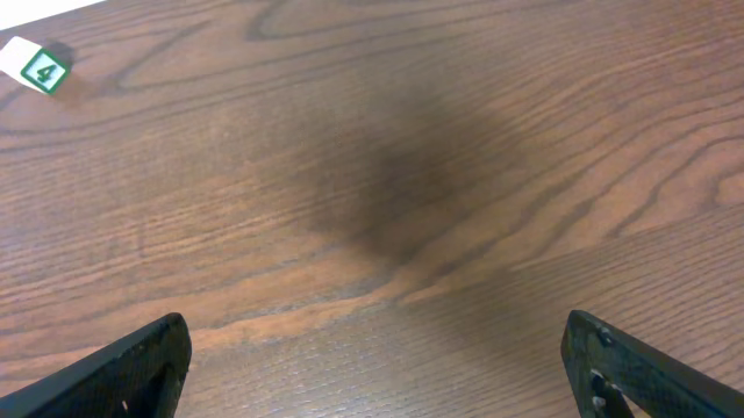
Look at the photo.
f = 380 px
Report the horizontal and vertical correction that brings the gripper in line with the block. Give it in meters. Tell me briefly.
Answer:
Move 0.277 meters left and 0.052 meters up to align with the block.
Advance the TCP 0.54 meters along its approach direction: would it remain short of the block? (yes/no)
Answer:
No.
